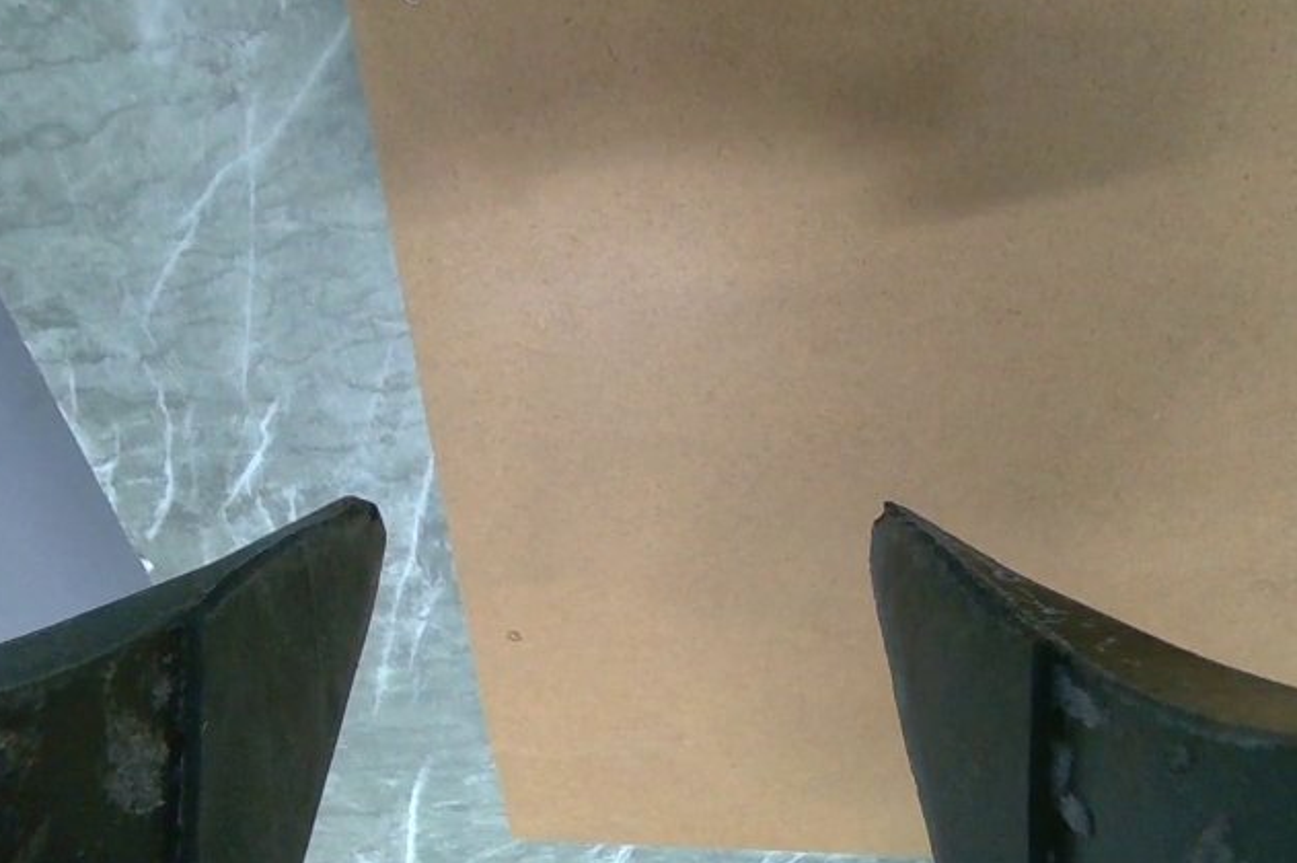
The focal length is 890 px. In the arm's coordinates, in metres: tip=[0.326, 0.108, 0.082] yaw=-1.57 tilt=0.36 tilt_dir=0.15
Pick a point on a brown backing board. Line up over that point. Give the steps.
Brown backing board: at (995, 220)
Where the gripper would land: (651, 333)
Offset right in the picture ≈ 0.074 m
Offset up in the picture ≈ 0.031 m
Picture right, in the arm's axes = (cos(yaw), sin(yaw)) = (cos(-1.57), sin(-1.57)) = (0.001, -1.000)
Picture up, in the arm's axes = (-sin(yaw), cos(yaw)) = (1.000, 0.001)
Move = offset right × picture right + offset up × picture up = 0.074 × (0.001, -1.000) + 0.031 × (1.000, 0.001) = (0.031, -0.074) m
New position = tip + move = (0.326, 0.108) + (0.031, -0.074) = (0.357, 0.034) m
Distance to move = √(0.031² + (-0.074)²) = 0.080 m
Already lined up (within 0.02 m)? 0.080 ≥ 0.02, so no
